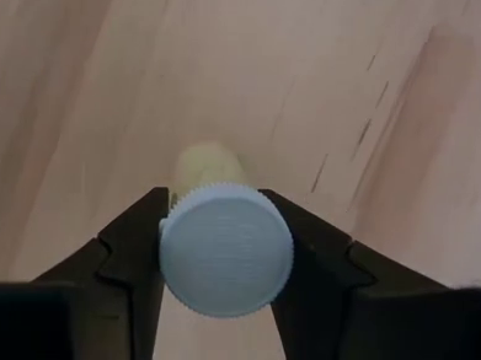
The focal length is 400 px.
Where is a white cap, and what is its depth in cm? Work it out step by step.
Pixel: (226, 250)
Edge pixels: (226, 183), (226, 316)
Size in the image = 316 - 183 = 133 px
Real size ≈ 2.7 cm
Distance from the camera = focal length × real size / size in the image = 400 × 2.7 / 133 = 8.1 cm
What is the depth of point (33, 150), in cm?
13.6
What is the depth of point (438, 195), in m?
0.153
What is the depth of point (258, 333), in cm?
15.2
